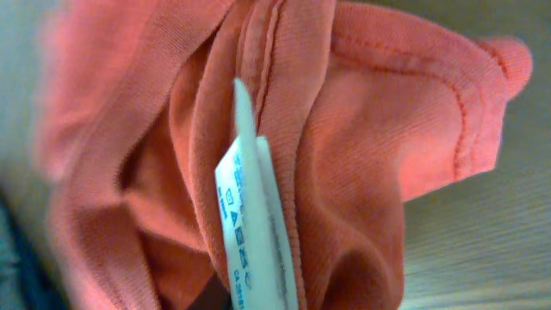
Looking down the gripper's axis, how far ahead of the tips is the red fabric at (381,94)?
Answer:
The red fabric at (381,94) is 1.3 inches ahead.
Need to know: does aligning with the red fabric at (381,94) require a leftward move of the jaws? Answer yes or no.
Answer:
No.
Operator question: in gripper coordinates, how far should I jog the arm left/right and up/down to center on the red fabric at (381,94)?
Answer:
You'd move 1.6 inches to the right and 1.8 inches up.
